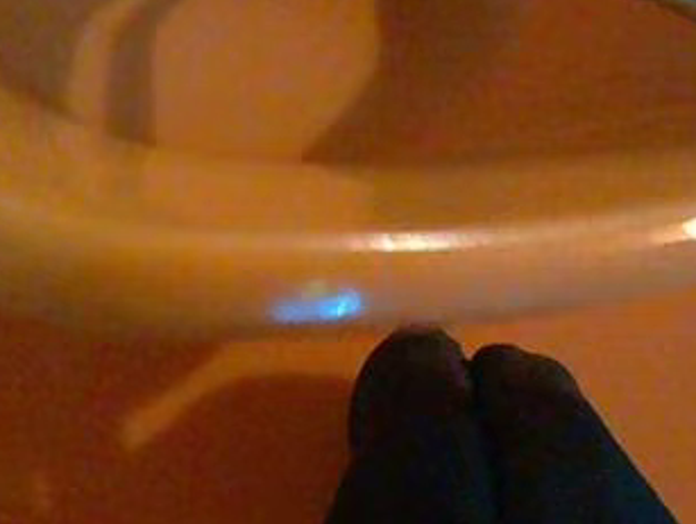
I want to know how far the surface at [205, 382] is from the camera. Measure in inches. Roughly 4.1 inches from the viewpoint.
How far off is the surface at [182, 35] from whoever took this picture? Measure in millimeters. Depth: 129 millimeters.
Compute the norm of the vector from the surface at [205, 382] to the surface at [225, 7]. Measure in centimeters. The distance is about 5.6 centimeters.
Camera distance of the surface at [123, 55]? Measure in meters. Roughly 0.126 meters from the viewpoint.
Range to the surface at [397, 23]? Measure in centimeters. The depth is 13.5 centimeters.
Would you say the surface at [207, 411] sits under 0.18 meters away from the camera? yes
